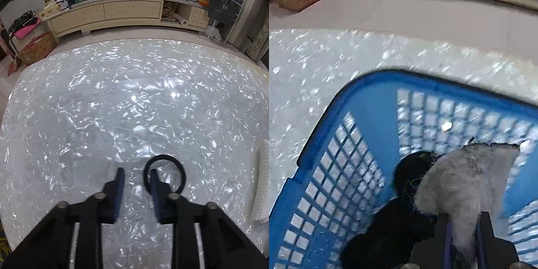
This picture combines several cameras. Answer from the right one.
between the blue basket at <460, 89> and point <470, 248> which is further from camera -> the blue basket at <460, 89>
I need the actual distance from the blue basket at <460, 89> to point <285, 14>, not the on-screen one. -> 169.4 centimetres
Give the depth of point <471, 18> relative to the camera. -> 122.5 centimetres
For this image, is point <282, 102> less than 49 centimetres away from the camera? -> yes
